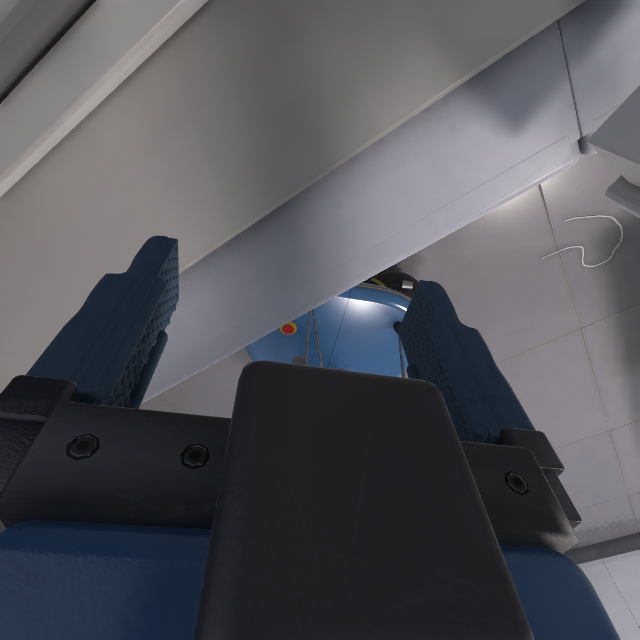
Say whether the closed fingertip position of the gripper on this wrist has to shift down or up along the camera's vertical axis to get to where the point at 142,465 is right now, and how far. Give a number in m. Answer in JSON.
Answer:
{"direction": "down", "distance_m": 0.036}

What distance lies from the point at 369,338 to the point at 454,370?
1.016 m

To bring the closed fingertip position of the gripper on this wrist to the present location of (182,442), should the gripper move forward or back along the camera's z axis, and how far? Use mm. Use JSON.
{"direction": "back", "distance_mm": 91}

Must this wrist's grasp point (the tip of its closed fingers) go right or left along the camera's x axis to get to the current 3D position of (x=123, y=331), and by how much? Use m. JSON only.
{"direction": "left", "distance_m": 0.042}

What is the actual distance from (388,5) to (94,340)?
303 millimetres

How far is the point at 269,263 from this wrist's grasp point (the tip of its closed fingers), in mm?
275

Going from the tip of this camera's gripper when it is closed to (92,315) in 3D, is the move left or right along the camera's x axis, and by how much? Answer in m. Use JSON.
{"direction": "left", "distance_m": 0.051}

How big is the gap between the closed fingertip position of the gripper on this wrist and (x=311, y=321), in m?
0.921

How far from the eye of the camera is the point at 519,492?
0.073 metres

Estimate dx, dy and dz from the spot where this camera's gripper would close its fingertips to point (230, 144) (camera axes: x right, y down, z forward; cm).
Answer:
(-6.6, -13.4, 16.1)

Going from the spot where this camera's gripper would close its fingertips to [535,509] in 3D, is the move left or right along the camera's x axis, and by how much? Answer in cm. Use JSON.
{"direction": "right", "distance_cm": 4.9}

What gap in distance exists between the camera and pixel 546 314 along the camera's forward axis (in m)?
1.445

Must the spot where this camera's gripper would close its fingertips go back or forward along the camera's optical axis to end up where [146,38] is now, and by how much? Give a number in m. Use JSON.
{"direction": "forward", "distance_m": 0.077}

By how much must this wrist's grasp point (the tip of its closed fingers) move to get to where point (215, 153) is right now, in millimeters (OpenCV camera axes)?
(-80, -128, 165)

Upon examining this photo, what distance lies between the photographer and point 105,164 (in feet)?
1.066

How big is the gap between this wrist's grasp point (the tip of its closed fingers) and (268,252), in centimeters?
27.0

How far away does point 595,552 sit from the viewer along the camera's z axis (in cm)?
273.9

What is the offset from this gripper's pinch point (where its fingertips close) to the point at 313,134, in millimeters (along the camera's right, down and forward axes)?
(3, -141, 159)

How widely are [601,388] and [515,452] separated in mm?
2063

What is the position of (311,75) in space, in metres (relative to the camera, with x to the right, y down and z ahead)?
(-0.006, -0.186, 0.291)
